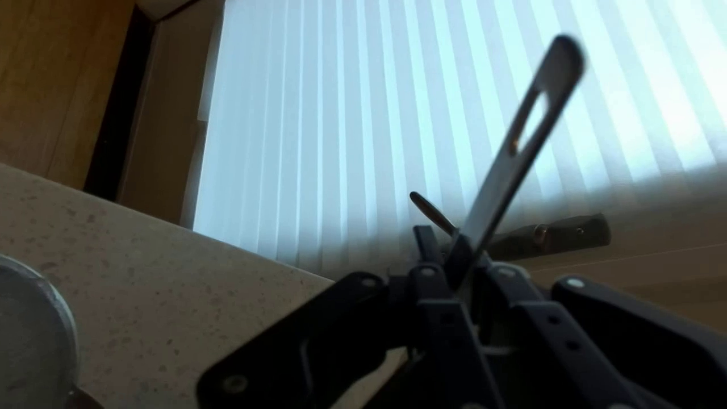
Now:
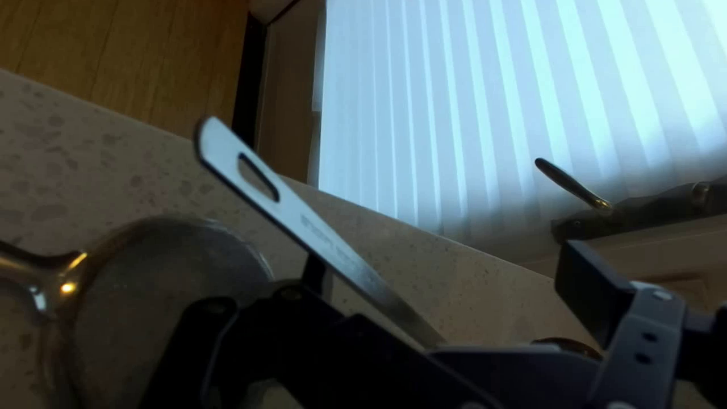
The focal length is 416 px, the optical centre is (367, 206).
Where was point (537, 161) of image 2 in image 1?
[412, 194]
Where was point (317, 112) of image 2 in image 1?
[202, 122]
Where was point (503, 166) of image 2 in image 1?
[382, 196]
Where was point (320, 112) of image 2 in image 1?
[206, 122]
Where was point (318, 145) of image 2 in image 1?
[200, 157]
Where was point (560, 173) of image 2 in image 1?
[430, 207]
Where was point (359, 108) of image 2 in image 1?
[248, 124]
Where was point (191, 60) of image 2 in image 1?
[57, 46]
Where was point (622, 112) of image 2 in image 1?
[485, 157]
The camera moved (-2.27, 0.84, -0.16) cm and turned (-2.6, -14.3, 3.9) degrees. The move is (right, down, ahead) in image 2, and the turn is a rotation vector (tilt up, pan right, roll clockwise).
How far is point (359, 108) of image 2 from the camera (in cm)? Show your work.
Match in image 1: (248, 124)
Lens distortion: small
With the camera's turn undone = (248, 124) rotated by (2.6, 14.3, -3.9) degrees = (349, 112)
Disparity in x = 349 - 359 = -10 px
Pixels from centre = 349 - 367 = -18 px
Depth = (focal length * move right - pixels from centre * move ahead) / disparity = (416 * (-2.27) - (-18) * (-0.16)) / (-10) = (-944.32 - 2.88) / (-10) = -947.2 / (-10) = 94.7 cm
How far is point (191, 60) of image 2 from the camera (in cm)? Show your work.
Match in image 1: (57, 46)
Lens distortion: small
With the camera's turn undone = (57, 46) rotated by (2.6, 14.3, -3.9) degrees = (183, 63)
Disparity in x = 183 - 191 = -8 px, too small to triangulate
Depth ≈ 121.5 cm
